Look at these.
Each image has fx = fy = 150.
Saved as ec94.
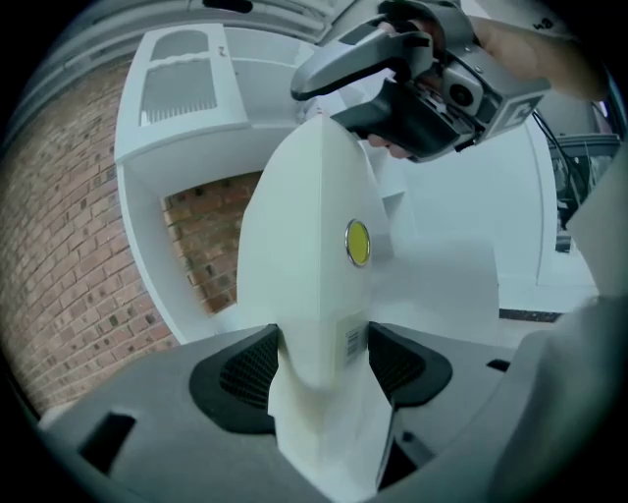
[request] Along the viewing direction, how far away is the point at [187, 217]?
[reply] That's 42.4 centimetres.
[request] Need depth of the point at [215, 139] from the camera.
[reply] Roughly 24.6 centimetres.
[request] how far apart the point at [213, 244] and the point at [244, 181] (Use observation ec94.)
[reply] My estimate is 27.9 centimetres.
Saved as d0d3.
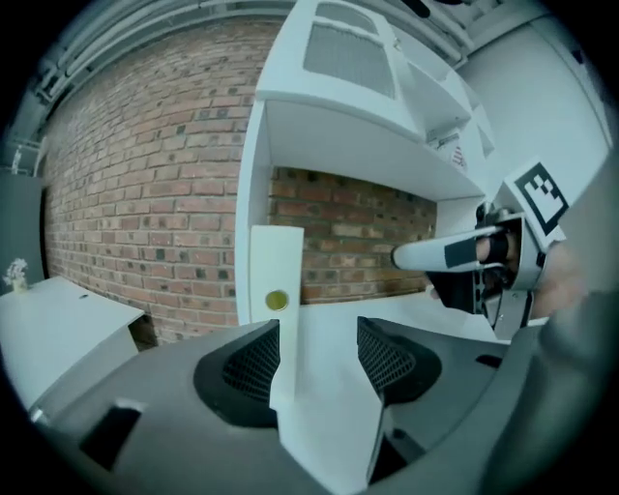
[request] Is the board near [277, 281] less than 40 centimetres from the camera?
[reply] yes
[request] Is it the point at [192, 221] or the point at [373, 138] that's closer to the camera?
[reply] the point at [373, 138]
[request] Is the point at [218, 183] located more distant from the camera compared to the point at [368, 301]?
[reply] no
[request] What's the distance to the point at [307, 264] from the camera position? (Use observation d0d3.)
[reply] The point at [307, 264] sits about 51.1 centimetres away.
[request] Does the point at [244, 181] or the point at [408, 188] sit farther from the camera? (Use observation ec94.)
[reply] The point at [408, 188] sits farther back.
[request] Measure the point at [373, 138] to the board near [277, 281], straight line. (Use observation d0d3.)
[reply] Close to 30.0 centimetres.
